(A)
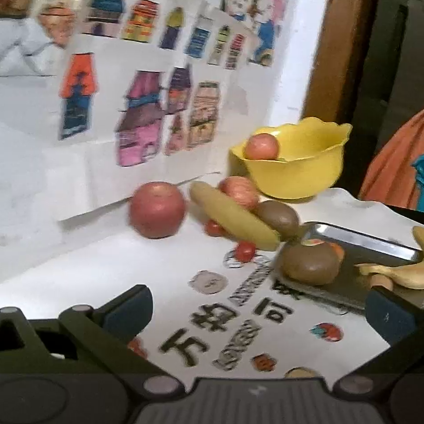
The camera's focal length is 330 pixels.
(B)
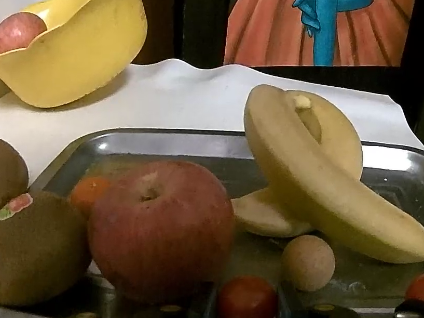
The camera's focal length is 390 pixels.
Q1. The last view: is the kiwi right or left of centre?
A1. Left

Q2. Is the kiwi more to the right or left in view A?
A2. Right

